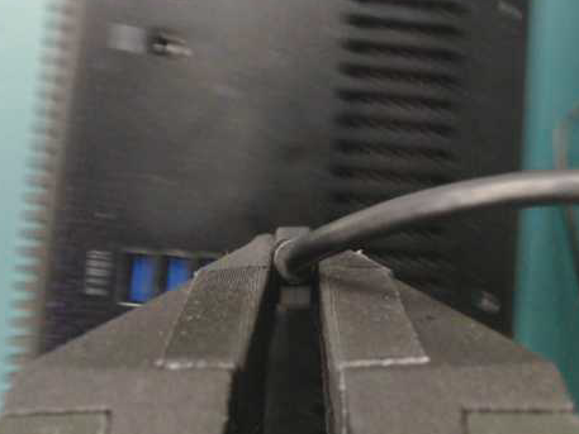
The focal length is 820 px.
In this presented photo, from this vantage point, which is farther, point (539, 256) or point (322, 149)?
point (539, 256)

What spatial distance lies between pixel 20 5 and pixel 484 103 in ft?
0.871

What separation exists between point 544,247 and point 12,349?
26.4cm

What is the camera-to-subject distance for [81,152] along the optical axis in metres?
0.204

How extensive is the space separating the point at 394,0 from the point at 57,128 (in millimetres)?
93

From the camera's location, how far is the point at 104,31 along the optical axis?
0.207 meters

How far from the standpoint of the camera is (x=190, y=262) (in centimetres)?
20.4

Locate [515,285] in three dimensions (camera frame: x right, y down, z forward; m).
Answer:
(0.059, 0.018, 0.214)

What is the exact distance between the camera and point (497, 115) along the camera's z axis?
0.218 meters

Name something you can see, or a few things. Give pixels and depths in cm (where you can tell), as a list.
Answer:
- cable (474,195)
- blue ports (159,275): 20.3 cm

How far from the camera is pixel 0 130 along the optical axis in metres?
0.392

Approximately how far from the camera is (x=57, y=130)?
0.206 m

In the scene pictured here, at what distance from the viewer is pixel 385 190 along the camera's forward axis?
0.212 meters

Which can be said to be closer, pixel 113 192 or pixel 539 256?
pixel 113 192

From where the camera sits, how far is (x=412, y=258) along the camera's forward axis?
8.29 inches

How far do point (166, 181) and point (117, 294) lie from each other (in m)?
0.030

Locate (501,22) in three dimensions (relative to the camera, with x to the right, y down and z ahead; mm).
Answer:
(57, -52, 222)
